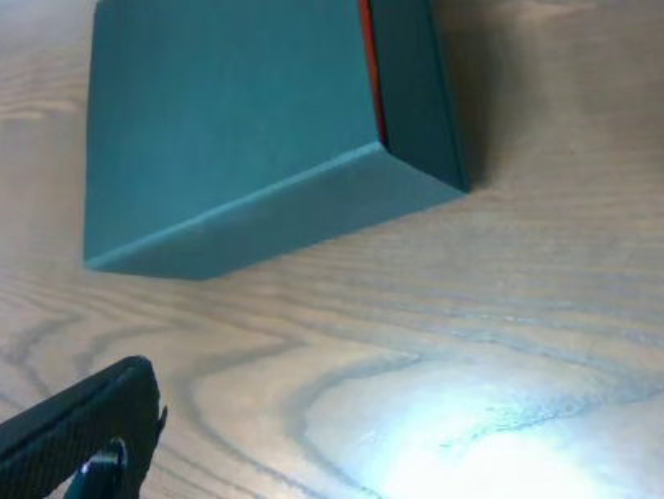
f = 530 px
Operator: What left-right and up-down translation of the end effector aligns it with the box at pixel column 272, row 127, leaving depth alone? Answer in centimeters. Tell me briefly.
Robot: 6.0 centimeters to the left and 0.4 centimeters up.
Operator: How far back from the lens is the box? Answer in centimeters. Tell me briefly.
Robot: Its depth is about 23.3 centimeters.
